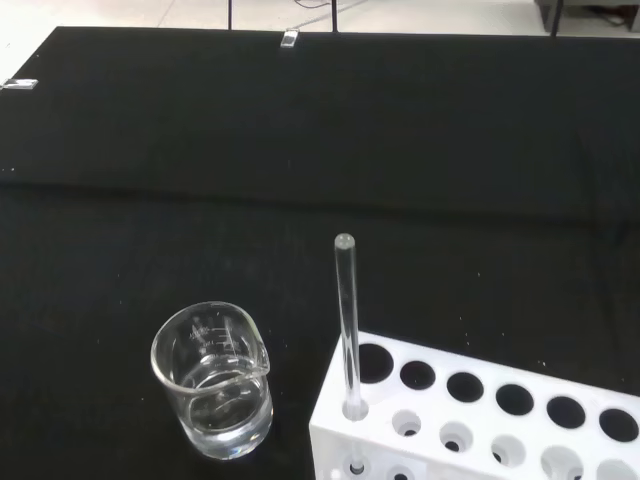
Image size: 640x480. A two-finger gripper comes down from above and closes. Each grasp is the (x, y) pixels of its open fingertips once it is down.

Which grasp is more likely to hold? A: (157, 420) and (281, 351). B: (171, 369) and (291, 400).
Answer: A

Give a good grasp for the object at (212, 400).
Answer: [[145, 395], [277, 344]]

